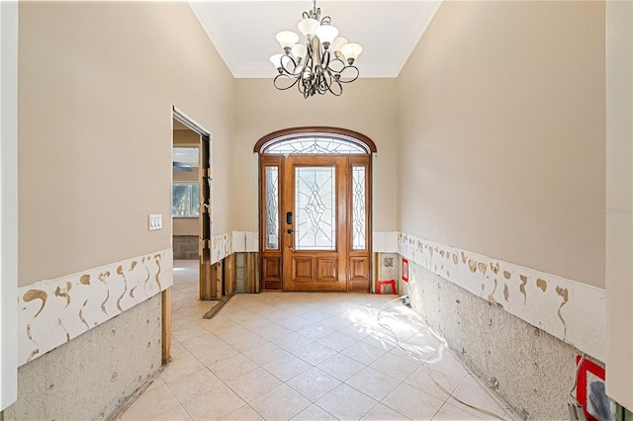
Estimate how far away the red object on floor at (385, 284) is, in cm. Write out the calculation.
Edges: (376, 286), (395, 286)
Actual size ~ 29.2 cm
Apparent size = 395 - 376 = 19 px
Focal length ~ 280 px
Distance from the camera = focal length * actual size / apparent size = 280 * 29.2 / 19 = 430.3 cm
